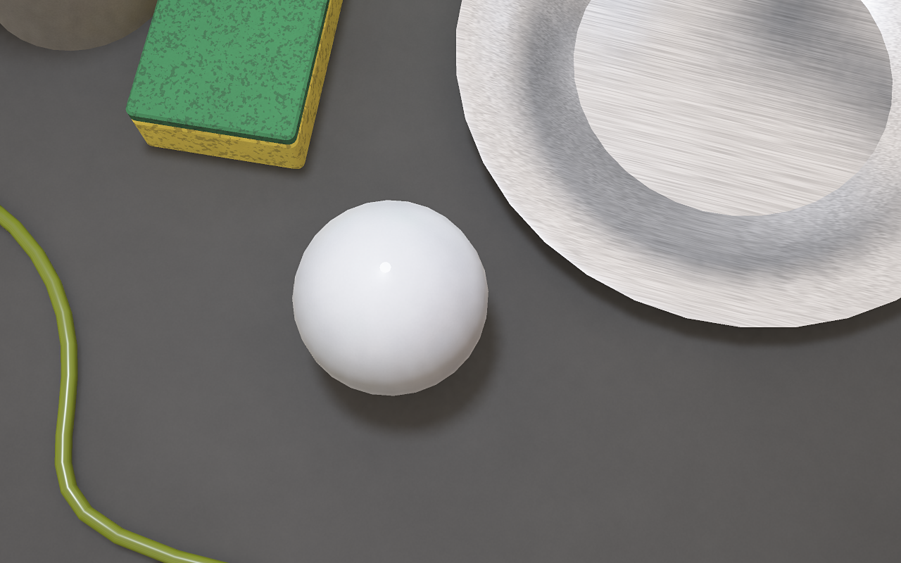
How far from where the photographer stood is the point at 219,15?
1.261 ft

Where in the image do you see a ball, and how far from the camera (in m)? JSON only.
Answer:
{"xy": [390, 298], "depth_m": 0.313}

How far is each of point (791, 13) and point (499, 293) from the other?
0.170 meters

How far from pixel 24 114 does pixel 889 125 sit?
34.4cm

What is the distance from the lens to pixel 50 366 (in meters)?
0.373

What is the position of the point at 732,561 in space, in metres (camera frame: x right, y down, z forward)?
(0.098, 0.098, 0.353)

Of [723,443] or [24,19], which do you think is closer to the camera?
[723,443]

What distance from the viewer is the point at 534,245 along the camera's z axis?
1.272 feet

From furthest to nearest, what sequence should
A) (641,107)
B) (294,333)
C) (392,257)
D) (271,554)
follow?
(641,107)
(294,333)
(271,554)
(392,257)

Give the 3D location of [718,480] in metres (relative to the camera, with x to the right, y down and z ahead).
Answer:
(0.096, 0.071, 0.361)

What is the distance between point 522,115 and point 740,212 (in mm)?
92

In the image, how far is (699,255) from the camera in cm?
37.5

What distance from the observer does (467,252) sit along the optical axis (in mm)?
332

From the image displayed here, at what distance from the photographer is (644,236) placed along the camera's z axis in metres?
0.377

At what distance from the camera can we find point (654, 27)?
16.23 inches

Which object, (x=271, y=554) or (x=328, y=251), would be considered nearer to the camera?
(x=328, y=251)

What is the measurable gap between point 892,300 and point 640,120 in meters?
0.116

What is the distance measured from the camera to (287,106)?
1.224 ft
